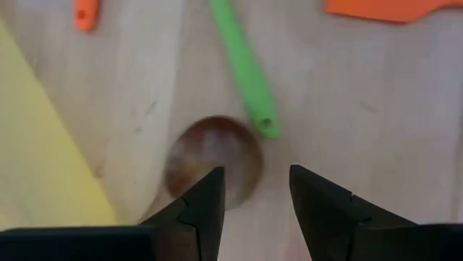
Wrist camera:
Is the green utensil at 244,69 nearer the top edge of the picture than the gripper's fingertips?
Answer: Yep.
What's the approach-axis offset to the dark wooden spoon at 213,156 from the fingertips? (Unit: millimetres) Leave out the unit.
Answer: 40
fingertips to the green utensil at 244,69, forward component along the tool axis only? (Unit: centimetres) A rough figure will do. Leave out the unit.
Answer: 6
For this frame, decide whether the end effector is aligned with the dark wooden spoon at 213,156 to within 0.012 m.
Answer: Nope.
